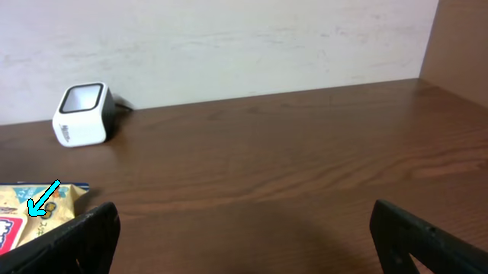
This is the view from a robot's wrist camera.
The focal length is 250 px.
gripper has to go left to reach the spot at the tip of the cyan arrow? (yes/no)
Yes
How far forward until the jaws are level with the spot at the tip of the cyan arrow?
Roughly 139 millimetres
